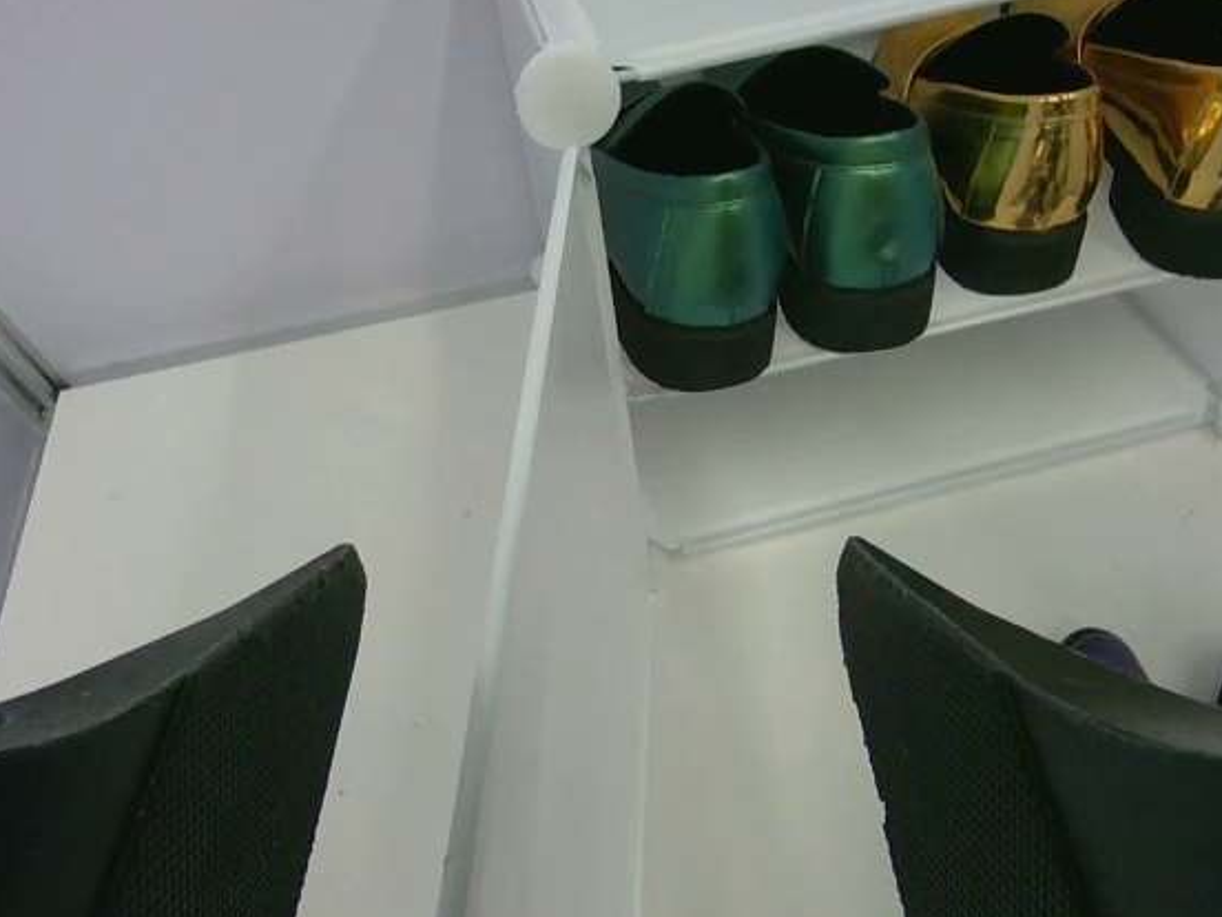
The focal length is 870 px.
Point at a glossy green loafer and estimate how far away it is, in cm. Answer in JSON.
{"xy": [848, 149], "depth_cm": 38.1}
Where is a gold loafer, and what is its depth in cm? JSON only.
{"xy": [1012, 109], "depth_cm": 40.6}
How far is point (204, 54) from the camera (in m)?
0.56
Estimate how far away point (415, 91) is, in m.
0.60
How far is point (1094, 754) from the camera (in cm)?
7.0
